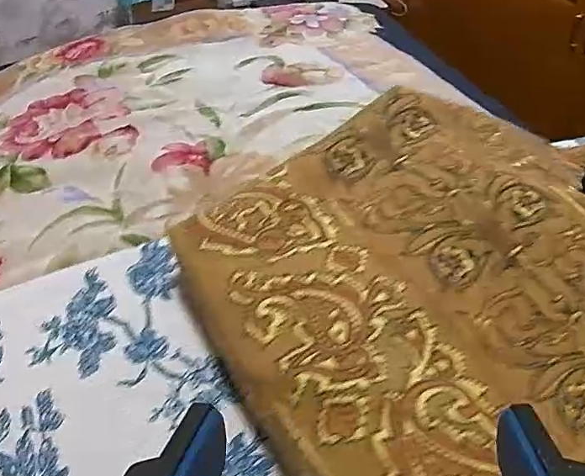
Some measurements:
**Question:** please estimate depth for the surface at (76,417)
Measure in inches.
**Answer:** 7.1

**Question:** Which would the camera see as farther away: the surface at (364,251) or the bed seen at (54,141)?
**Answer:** bed seen at (54,141)

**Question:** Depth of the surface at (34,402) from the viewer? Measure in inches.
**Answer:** 7.2

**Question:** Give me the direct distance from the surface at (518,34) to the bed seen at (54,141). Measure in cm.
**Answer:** 129.6

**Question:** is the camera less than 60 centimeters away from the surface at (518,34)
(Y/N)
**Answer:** N.

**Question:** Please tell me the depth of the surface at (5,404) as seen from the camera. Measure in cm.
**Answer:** 18.2

